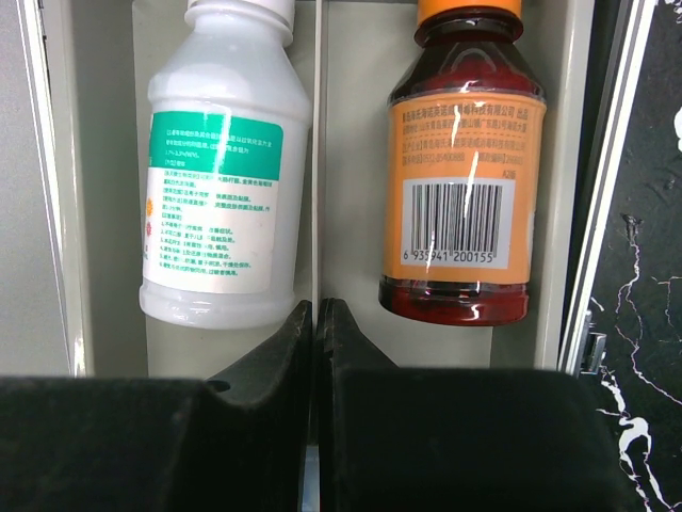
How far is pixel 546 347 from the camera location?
0.149 metres

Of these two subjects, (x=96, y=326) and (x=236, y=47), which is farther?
(x=96, y=326)

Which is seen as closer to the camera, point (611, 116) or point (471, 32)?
point (471, 32)

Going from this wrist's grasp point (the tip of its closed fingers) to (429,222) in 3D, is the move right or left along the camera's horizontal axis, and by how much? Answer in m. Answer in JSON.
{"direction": "right", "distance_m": 0.032}

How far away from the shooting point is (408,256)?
0.116 meters

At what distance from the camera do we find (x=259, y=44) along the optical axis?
112 mm

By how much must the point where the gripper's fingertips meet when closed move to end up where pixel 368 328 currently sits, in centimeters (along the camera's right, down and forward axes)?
(1.9, 1.1, 2.2)

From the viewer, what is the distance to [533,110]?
11.1 centimetres

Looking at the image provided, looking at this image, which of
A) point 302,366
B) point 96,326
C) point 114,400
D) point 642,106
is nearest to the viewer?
point 114,400

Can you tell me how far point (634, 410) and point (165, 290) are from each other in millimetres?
287

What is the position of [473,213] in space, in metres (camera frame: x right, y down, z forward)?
(0.034, -0.012, 0.109)

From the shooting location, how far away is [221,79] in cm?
10.4

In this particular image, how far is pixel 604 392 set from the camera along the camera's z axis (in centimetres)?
25.8

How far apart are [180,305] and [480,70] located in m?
0.101

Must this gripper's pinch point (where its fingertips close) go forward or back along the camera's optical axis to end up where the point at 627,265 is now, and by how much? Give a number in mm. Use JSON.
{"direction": "forward", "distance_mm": 87}

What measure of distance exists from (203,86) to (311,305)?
0.075 metres

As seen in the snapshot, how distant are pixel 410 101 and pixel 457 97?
1.2 centimetres

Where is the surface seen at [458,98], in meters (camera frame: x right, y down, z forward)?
(0.031, -0.043, 0.111)

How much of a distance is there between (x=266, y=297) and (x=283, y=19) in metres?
0.079

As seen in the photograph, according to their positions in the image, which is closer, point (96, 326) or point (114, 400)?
point (114, 400)

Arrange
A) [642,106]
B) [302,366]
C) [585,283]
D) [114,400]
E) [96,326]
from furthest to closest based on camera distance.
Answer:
[585,283] → [642,106] → [96,326] → [302,366] → [114,400]

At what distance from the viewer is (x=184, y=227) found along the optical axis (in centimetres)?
10.9

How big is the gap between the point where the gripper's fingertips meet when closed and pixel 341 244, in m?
0.024

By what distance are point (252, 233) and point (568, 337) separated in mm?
217

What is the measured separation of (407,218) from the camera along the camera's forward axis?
116 mm

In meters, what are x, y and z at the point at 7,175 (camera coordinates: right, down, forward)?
(-0.161, -0.041, 0.199)

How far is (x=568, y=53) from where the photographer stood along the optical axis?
0.388 feet
